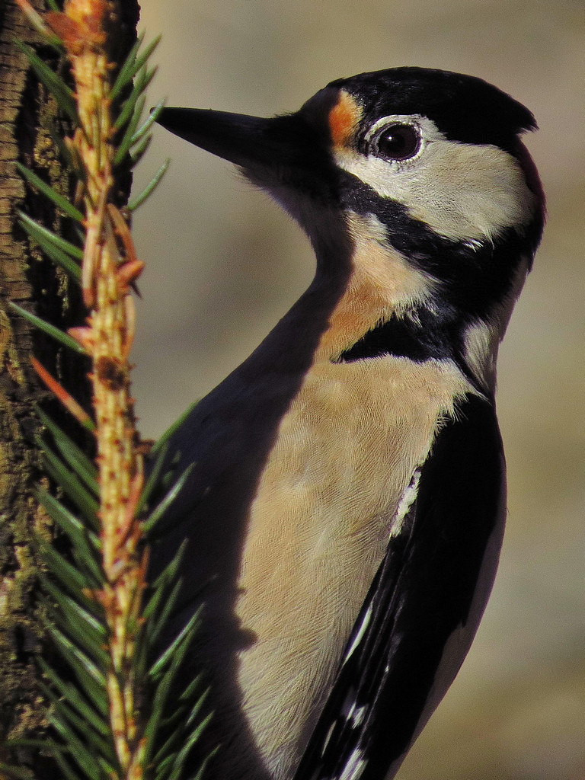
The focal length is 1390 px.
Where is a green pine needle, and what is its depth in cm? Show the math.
Pixel: (74, 535)
Edges: (41, 487), (103, 582)
Size in the image = sqrt((103 - 41)^2 + (582 - 487)^2) = 113 px
True size ≈ 1.6 cm
Depth = focal length * true size / size in the image = 1390 * 1.6 / 113 = 19.7 cm
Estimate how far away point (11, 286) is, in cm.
21.9
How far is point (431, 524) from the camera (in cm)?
28.4
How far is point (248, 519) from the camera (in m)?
0.27
